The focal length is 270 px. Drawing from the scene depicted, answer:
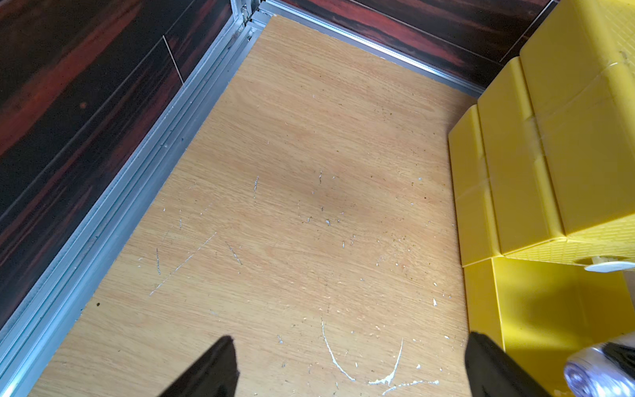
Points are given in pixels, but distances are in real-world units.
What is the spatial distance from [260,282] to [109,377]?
0.151 meters

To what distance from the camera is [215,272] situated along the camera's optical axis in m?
0.314

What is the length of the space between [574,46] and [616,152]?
0.099 m

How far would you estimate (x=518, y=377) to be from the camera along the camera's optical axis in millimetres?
58

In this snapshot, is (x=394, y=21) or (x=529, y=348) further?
(x=394, y=21)

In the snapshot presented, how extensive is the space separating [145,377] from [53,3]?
31.6 centimetres

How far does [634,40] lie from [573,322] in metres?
0.325

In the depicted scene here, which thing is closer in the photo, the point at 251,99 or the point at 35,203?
the point at 35,203

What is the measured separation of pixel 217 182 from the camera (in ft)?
1.158

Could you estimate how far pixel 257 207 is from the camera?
345 mm

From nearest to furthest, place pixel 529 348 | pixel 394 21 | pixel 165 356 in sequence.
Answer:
pixel 165 356 < pixel 529 348 < pixel 394 21

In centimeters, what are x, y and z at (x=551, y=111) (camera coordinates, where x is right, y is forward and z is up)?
(21.4, 21.9, 7.5)

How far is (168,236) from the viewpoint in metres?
0.324

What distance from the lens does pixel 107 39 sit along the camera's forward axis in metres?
0.299

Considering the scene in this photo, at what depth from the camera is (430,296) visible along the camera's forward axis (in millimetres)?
323

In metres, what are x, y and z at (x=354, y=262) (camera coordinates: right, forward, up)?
(0.049, 0.331, -0.075)

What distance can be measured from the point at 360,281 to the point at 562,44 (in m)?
0.300

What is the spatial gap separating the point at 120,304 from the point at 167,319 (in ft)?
0.158

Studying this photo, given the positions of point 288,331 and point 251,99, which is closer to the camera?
point 288,331

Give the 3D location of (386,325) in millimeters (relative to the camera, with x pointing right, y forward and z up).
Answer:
(83, 307, -141)

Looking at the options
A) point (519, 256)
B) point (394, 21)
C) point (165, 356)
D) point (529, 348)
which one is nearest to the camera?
point (519, 256)

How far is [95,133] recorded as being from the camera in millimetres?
329

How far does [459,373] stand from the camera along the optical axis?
0.252 ft
